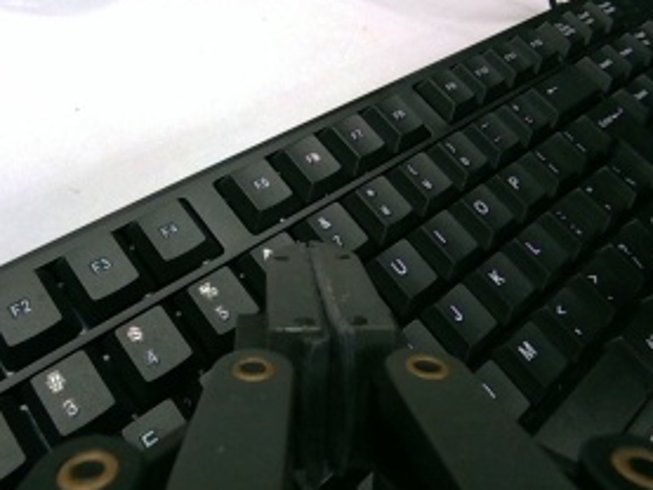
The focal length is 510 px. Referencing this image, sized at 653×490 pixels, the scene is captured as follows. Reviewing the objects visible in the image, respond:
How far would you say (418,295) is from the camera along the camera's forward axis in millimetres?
138

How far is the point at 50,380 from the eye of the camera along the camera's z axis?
0.098 m

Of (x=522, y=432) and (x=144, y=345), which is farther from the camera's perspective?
(x=144, y=345)

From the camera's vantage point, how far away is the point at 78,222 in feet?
0.464

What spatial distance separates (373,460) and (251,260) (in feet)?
0.204

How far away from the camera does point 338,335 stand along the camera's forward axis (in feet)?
0.259

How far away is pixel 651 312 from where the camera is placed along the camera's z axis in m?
0.162

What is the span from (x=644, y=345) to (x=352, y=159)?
9.8 cm

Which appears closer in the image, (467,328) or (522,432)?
(522,432)

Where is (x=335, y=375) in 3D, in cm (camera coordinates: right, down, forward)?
(0.1, 2.0, 8.1)

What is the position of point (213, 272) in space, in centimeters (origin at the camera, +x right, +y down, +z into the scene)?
(-2.8, 0.7, 12.5)

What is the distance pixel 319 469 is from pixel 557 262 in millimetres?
105

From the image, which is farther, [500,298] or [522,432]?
[500,298]

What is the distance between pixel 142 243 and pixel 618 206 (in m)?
0.153

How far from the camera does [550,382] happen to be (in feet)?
0.452

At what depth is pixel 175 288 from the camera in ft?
0.392

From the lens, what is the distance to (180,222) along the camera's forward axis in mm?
125
